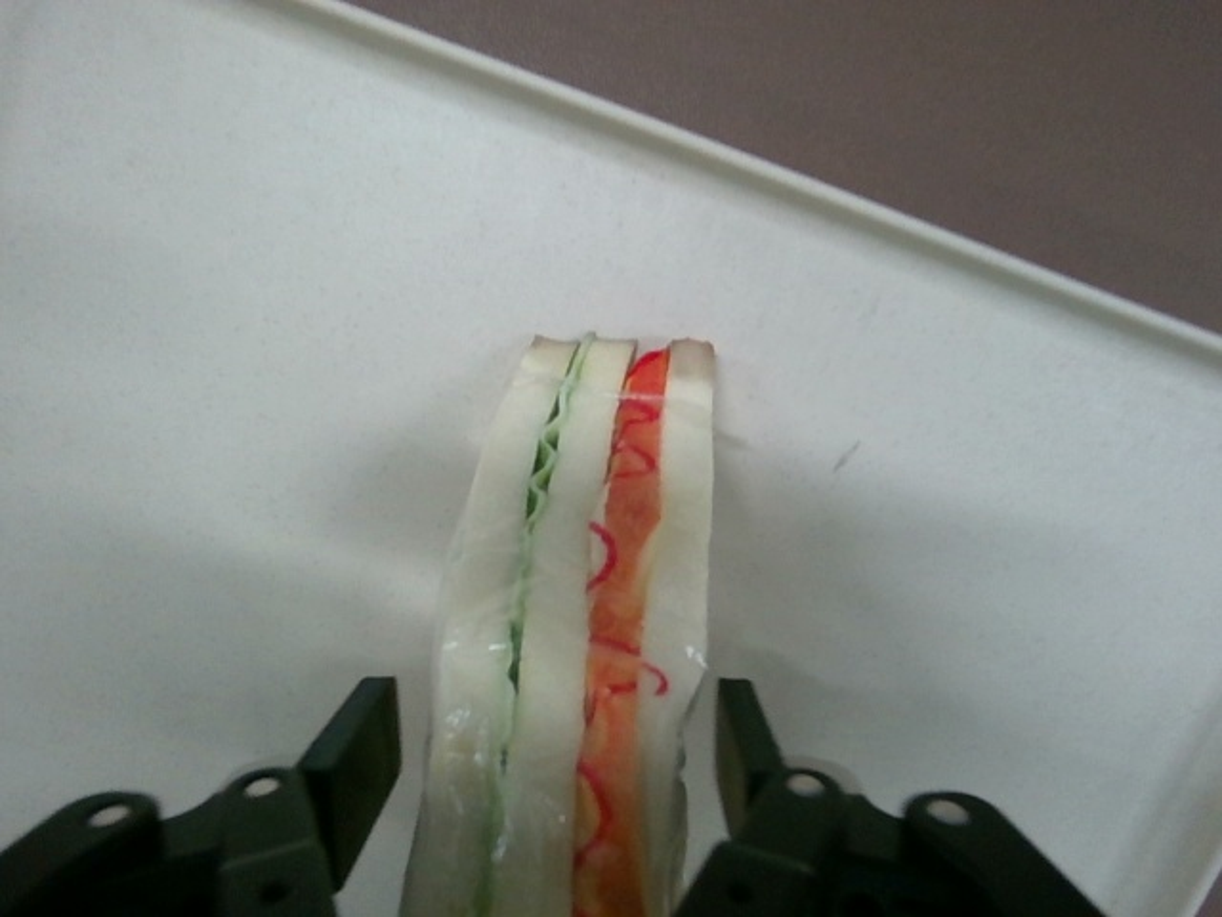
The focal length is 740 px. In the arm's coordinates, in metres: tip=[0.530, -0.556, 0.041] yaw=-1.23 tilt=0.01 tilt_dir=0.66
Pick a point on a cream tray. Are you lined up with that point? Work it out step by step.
Cream tray: at (231, 383)
Going straight down, the gripper lands at: (561, 705)
Error right in the picture ≈ -0.084 m
Error up in the picture ≈ 0.070 m
Picture right, in the arm's axes = (cos(yaw), sin(yaw)) = (cos(-1.23), sin(-1.23)) = (0.334, -0.942)
Picture up, in the arm's axes = (-sin(yaw), cos(yaw)) = (0.942, 0.334)
Move = error right · picture right + error up · picture up = -0.084 · (0.334, -0.942) + 0.070 · (0.942, 0.334) = (0.038, 0.103) m
Target = tip + move = (0.530, -0.556) + (0.038, 0.103) = (0.568, -0.453) m
Distance to move = √(0.038² + 0.103²) = 0.110 m
Lined up (within 0.02 m)? 0.110 ≥ 0.02, so no
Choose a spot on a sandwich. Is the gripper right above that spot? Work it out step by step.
Sandwich: at (594, 612)
Going straight down, the gripper lands at: (561, 705)
Error right in the picture ≈ 0.008 m
Error up in the picture ≈ 0.027 m
Picture right, in the arm's axes = (cos(yaw), sin(yaw)) = (cos(-1.23), sin(-1.23)) = (0.334, -0.942)
Picture up, in the arm's axes = (-sin(yaw), cos(yaw)) = (0.942, 0.334)
Move = error right · picture right + error up · picture up = 0.008 · (0.334, -0.942) + 0.027 · (0.942, 0.334) = (0.028, 0.001) m
Target = tip + move = (0.530, -0.556) + (0.028, 0.001) = (0.558, -0.555) m
Distance to move = √(0.028² + 0.001²) = 0.028 m
Lined up (within 0.02 m)? 0.028 ≥ 0.02, so no
